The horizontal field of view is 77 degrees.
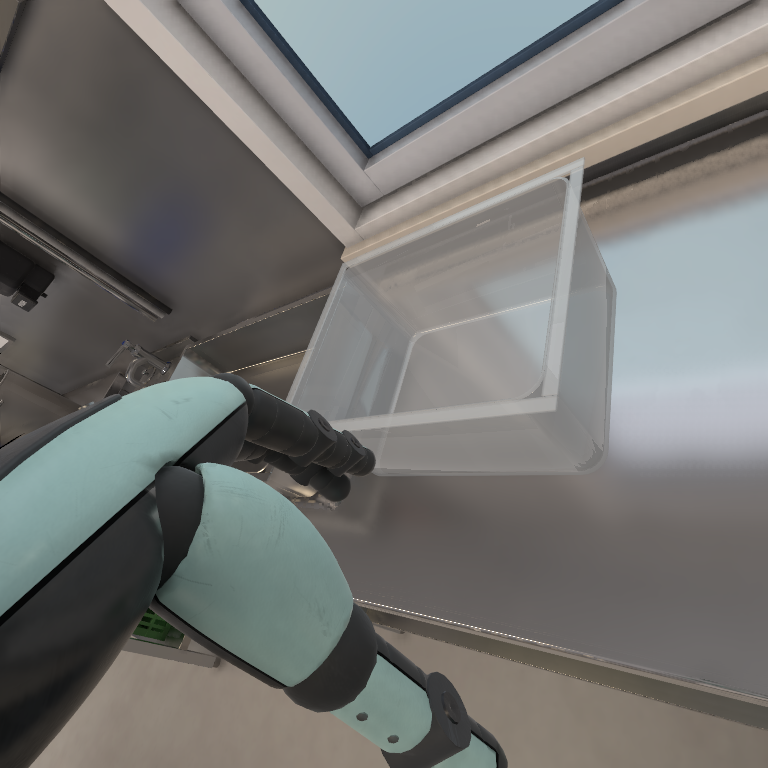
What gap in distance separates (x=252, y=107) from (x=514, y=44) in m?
0.37

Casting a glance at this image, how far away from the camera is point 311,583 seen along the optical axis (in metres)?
0.08

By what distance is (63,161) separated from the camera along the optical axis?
2.960ft

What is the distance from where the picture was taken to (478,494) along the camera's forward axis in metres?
0.50

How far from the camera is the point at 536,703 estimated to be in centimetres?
116.4

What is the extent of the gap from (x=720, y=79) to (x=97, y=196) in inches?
40.81

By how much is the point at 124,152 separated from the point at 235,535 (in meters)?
0.98

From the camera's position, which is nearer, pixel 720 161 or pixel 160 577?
pixel 160 577

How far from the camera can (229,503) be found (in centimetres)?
7.4

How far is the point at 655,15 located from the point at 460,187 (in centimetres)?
28.2

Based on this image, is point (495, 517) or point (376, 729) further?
point (495, 517)

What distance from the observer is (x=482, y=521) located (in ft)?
1.57

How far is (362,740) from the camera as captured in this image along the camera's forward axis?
54.87 inches

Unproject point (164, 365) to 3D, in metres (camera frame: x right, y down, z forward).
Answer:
(-0.687, -0.058, 1.501)

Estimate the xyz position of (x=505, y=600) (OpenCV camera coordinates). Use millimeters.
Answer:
(107, 191, 423)

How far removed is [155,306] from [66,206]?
308 mm

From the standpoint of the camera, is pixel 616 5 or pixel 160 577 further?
pixel 616 5

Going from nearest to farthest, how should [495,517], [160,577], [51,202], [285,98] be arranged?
[160,577]
[495,517]
[285,98]
[51,202]

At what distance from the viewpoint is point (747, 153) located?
509 mm

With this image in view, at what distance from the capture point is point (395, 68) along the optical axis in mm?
669

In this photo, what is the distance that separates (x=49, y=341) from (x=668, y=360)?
196.2cm

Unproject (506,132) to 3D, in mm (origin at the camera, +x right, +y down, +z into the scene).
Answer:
(171, -352, 672)

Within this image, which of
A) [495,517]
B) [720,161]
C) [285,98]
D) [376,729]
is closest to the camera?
[376,729]
